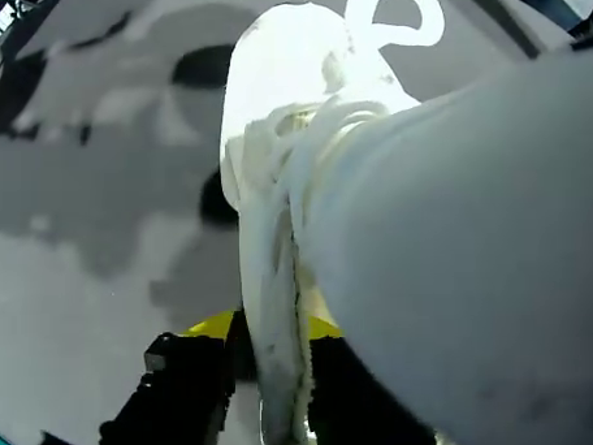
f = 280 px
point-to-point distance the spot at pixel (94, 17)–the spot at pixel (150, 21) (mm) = 84
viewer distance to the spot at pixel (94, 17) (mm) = 160
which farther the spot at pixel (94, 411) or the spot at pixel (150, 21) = spot at pixel (150, 21)
